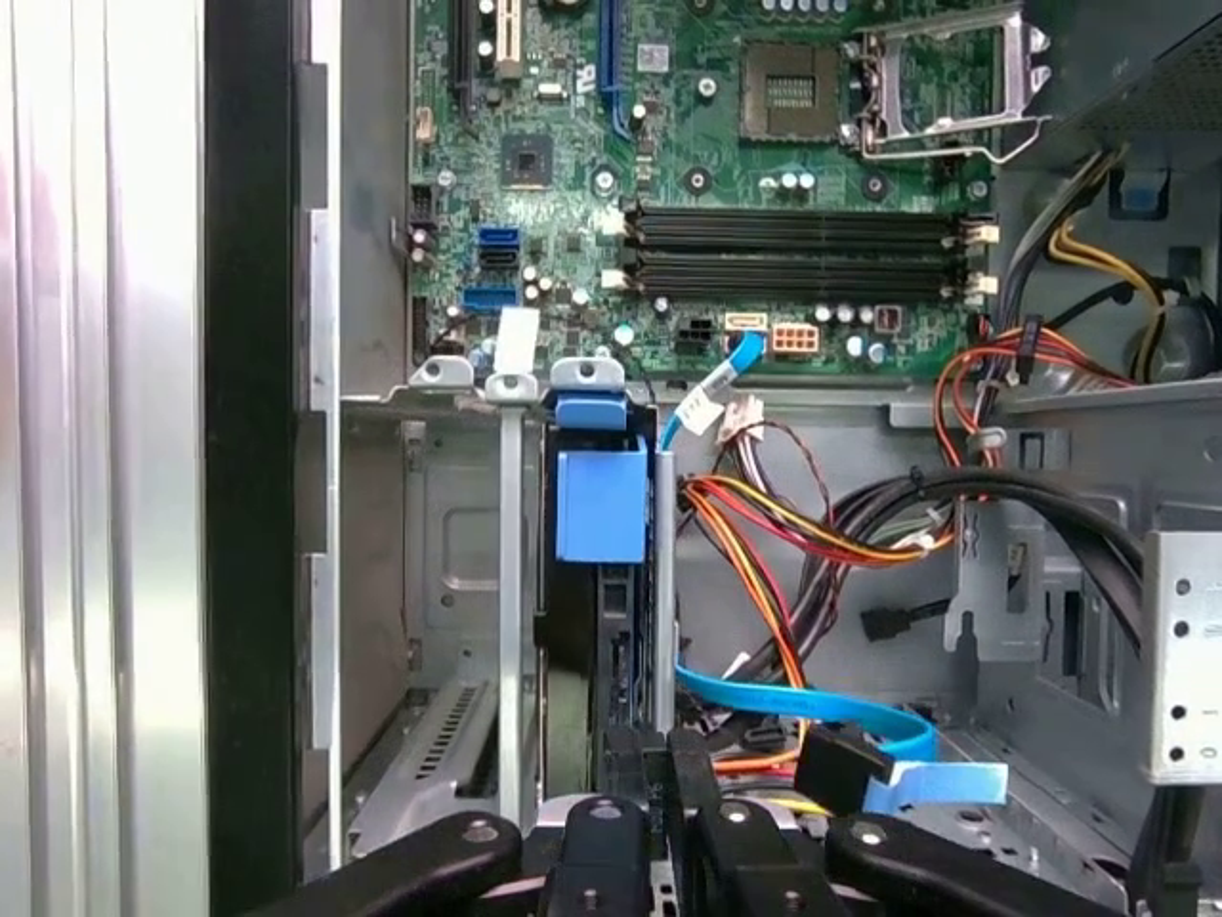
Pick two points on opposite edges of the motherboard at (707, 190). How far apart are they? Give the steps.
Actual size ≈ 24.4 cm
Endpoints: (411, 190), (990, 190)
Size in the image = 990 − 411 = 579 px
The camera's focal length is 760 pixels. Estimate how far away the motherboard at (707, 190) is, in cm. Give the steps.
Depth = focal length × actual size / size in the image = 760 × 24.4 / 579 = 32.0 cm
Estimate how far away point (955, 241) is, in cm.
31.0
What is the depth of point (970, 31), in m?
0.316
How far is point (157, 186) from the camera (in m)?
0.333
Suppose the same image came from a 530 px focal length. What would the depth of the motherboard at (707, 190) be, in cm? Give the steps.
Depth = focal length × actual size / size in the image = 530 × 24.4 / 579 = 22.3 cm
